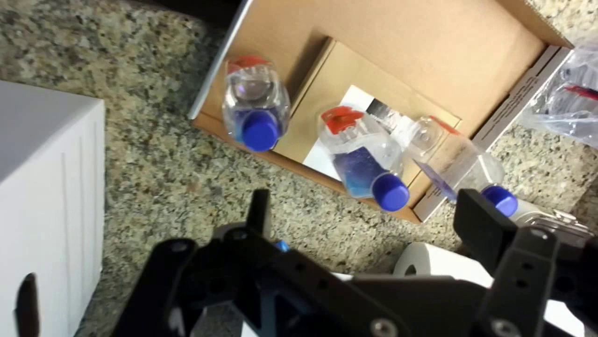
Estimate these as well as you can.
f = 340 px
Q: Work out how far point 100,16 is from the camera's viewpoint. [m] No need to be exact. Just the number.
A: 0.39
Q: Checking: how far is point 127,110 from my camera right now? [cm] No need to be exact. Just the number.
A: 44
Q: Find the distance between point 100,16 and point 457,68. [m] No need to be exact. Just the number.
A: 0.46
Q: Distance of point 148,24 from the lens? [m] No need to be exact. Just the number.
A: 0.40
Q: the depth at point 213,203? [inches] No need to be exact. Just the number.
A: 21
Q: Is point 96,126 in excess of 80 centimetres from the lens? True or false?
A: False.
